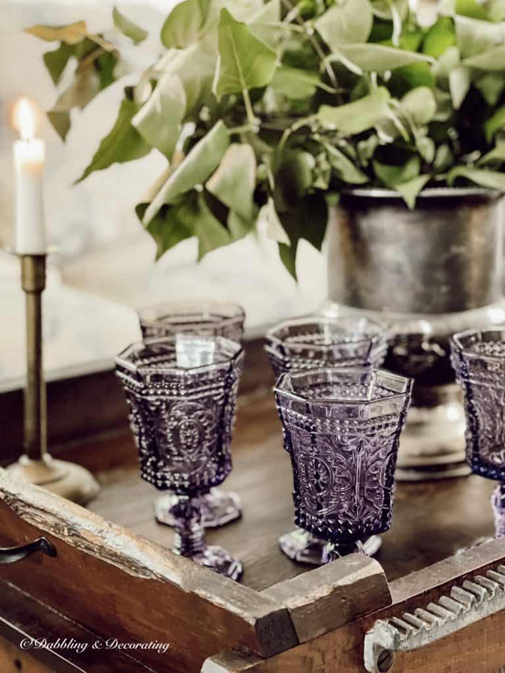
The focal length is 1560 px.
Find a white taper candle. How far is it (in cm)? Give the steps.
Pixel: (29, 183)
Endpoints: (25, 98), (31, 253)
Size in the image = sqrt((31 - 25)^2 + (253 - 98)^2) = 155 px
Physical size: about 11.9 cm
Distance from the camera = focal length * physical size / size in the image = 1560 * 11.9 / 155 = 119.8 cm
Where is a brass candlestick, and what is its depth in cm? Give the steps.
Pixel: (36, 403)
Endpoints: (22, 254), (54, 492)
Size in the image = sqrt((54 - 22)^2 + (492 - 254)^2) = 240 px
Physical size: about 18.5 cm
Distance from the camera = focal length * physical size / size in the image = 1560 * 18.5 / 240 = 120.2 cm
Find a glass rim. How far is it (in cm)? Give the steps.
Pixel: (344, 401)
Endpoints: (274, 386), (413, 385)
Size in the image = sqrt((413 - 274)^2 + (386 - 385)^2) = 139 px
Physical size: about 8.9 cm
Distance from the camera = focal length * physical size / size in the image = 1560 * 8.9 / 139 = 99.9 cm
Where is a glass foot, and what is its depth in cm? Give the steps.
Pixel: (317, 547)
Endpoints: (280, 547), (380, 547)
Size in the image = 380 - 280 = 100 px
Physical size: about 7.0 cm
Distance from the camera = focal length * physical size / size in the image = 1560 * 7.0 / 100 = 109.2 cm
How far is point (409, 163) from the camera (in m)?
1.18
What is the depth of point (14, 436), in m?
1.32
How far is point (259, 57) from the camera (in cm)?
108.7
